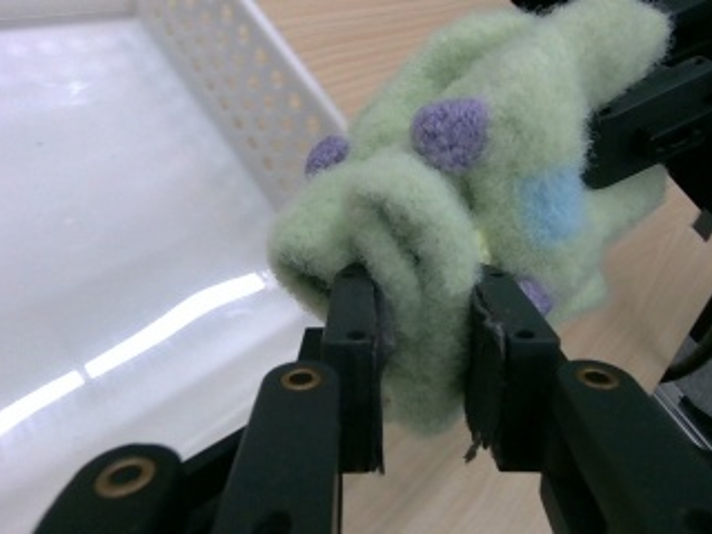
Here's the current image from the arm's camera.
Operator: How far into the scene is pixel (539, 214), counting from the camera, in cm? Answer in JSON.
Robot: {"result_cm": 9.4}
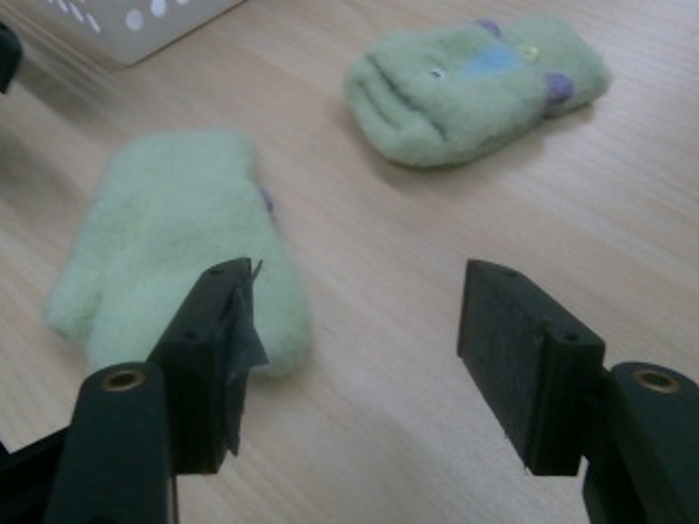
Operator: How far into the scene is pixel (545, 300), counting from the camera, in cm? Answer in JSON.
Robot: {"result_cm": 8.2}
